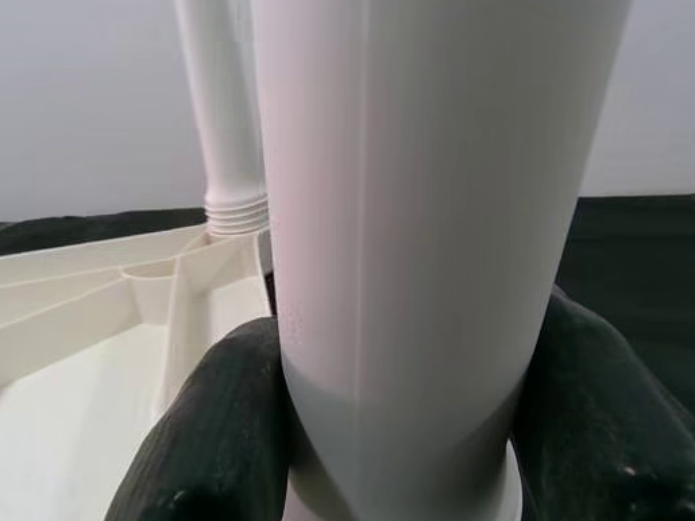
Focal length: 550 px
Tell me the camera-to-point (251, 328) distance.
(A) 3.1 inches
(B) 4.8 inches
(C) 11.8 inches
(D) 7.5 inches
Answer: (A)
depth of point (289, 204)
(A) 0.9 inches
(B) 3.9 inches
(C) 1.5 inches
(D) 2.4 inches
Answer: (D)
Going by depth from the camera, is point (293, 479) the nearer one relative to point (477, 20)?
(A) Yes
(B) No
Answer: (B)
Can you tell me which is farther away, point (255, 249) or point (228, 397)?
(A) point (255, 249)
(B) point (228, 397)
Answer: (A)
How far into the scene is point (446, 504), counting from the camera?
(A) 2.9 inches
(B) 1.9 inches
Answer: (A)
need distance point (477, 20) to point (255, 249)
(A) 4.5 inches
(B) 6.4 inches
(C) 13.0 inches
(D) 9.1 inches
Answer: (C)
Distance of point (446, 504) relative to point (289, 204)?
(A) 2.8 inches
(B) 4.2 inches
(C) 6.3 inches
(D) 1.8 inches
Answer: (D)
